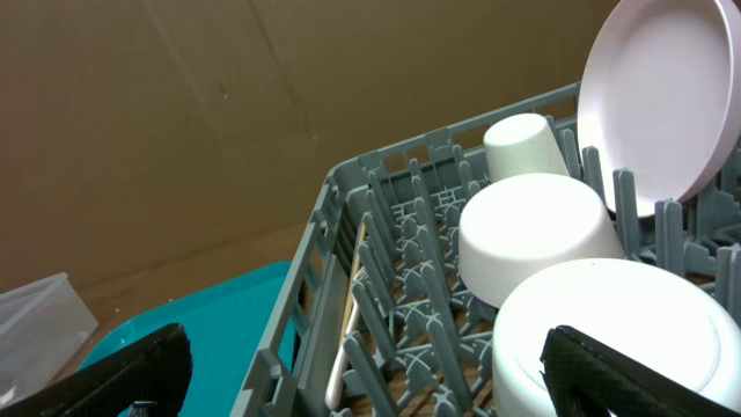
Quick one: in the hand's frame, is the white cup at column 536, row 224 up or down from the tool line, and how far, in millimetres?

45 mm down.

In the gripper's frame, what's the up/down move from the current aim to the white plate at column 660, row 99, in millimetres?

24 mm up.

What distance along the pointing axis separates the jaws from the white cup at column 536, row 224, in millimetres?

Roughly 156 mm.

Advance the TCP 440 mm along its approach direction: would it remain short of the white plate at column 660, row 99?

Nope.

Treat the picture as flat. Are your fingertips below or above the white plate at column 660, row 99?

Below.

